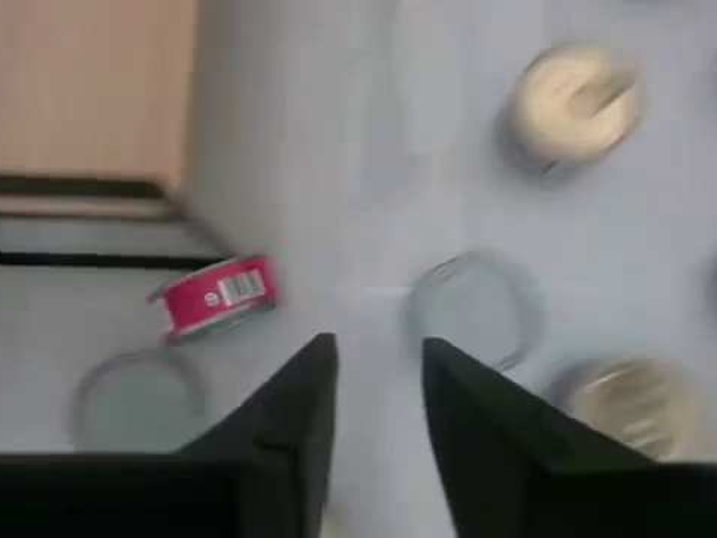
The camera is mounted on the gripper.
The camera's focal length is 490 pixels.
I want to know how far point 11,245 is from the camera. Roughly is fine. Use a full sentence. Relative to the camera, point 11,245 sits at a depth of 37 centimeters.
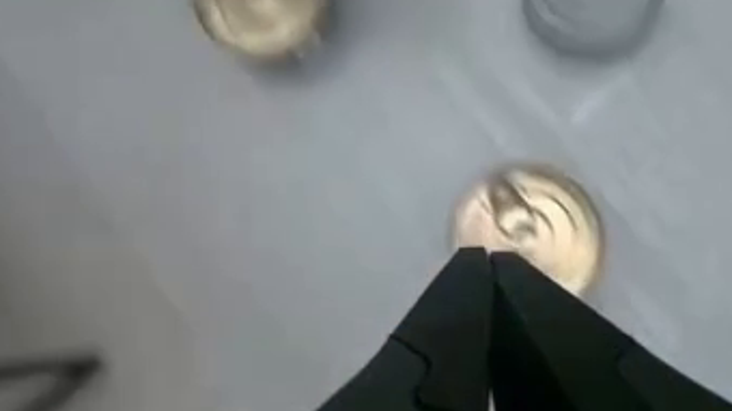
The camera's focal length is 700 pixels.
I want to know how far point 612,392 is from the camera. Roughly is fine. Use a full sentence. Relative to the camera, point 612,392 sits at a depth of 6 centimeters.
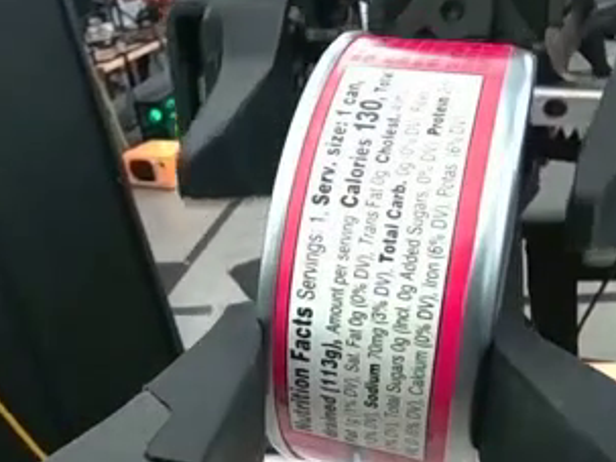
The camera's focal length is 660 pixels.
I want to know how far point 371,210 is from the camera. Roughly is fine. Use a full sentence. Relative to the camera, point 371,210 sits at a depth of 10 centimeters.
